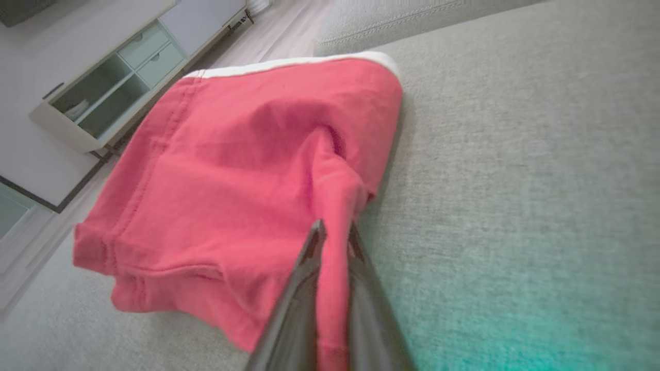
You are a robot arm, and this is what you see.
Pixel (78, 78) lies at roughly 59.1 in from the camera.
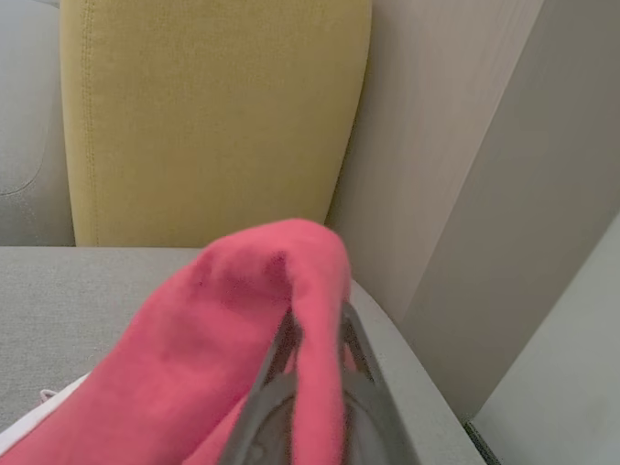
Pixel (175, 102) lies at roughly 17.8 in from the camera.
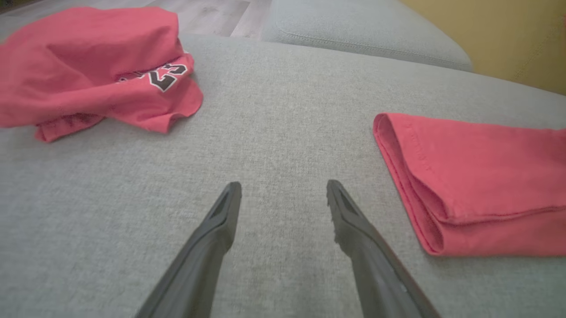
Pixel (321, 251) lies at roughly 4.9 in from the camera.
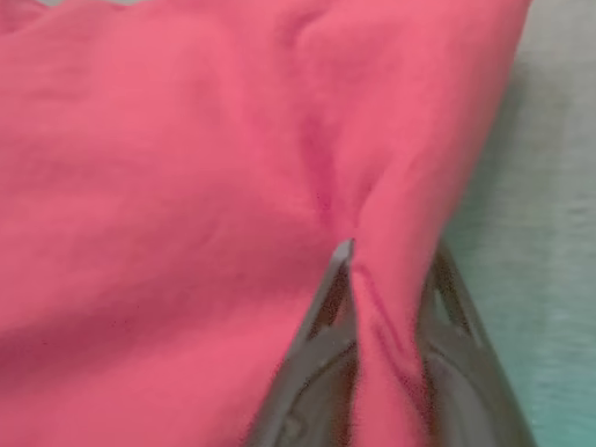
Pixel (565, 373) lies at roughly 3.6 in from the camera.
